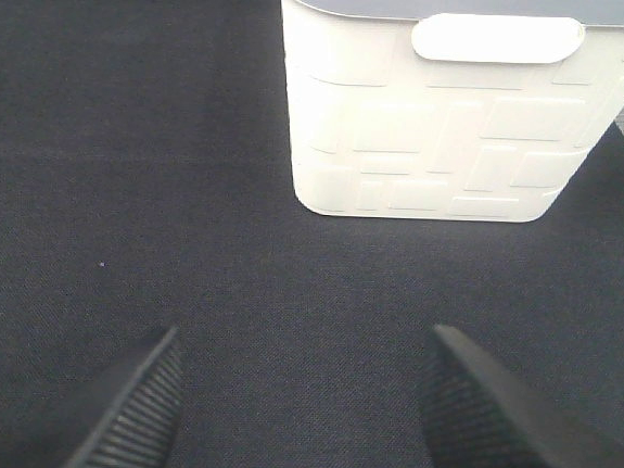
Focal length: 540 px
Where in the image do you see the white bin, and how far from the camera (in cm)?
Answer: (431,135), 36 centimetres
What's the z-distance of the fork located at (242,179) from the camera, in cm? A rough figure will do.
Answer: I can't see the fork here.
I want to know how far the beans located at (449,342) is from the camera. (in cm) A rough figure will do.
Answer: I'd need a view that shows the beans, and this one doesn't.
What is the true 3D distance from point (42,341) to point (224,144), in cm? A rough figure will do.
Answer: 22 centimetres
